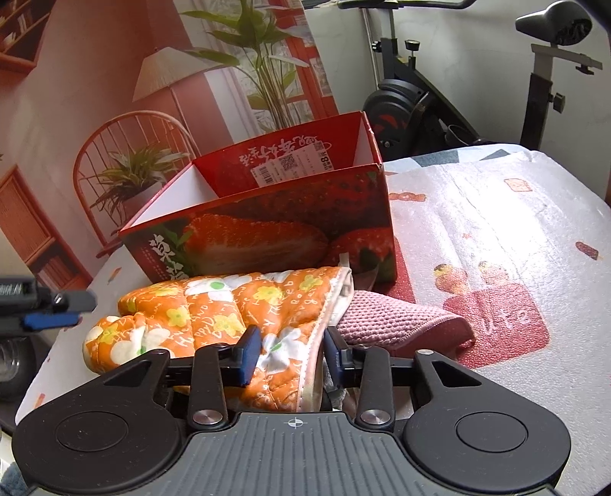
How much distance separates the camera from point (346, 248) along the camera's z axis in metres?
0.259

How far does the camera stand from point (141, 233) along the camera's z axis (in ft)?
0.961

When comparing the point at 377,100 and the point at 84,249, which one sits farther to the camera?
the point at 377,100

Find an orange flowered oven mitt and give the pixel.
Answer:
(213,316)

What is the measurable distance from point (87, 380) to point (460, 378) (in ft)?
1.448

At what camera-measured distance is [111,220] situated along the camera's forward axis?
76.9 centimetres

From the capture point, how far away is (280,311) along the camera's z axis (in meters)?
0.152

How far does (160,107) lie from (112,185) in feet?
0.908

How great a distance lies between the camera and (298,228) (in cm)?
25.4

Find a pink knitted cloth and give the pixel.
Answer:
(393, 320)

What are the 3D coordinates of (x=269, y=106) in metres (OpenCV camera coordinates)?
(-0.073, -0.508, 0.797)

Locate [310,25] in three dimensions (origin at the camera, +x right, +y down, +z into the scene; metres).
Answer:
(0.080, -1.086, 0.937)

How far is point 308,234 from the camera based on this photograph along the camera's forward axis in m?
0.256

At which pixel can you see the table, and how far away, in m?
(496, 213), 0.297 m

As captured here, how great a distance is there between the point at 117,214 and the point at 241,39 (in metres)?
0.670

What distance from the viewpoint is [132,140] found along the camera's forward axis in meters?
0.684

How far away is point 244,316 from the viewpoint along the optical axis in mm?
155

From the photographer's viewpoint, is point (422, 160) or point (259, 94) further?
point (259, 94)

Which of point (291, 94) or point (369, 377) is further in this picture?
point (291, 94)

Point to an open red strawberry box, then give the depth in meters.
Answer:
(267, 229), 0.259 meters

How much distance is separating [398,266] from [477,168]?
11.17 inches
